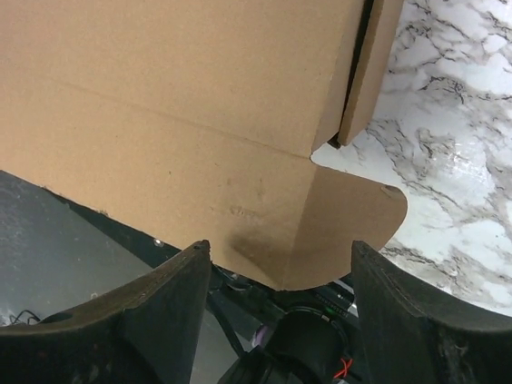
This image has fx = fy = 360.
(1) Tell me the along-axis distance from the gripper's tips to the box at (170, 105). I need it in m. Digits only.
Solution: 0.053
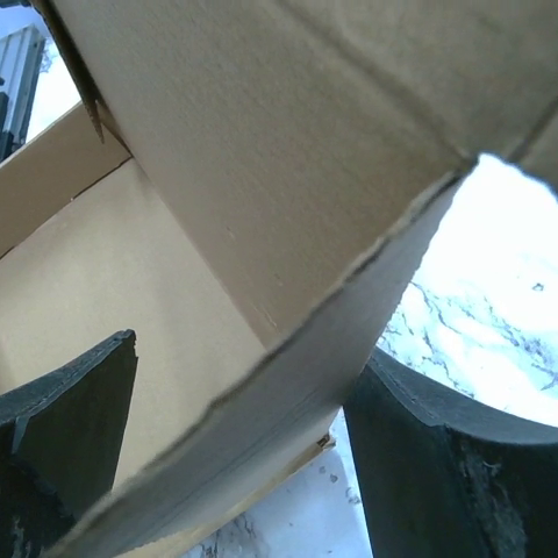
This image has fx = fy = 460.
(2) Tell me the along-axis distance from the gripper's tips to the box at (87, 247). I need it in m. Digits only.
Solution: 0.151
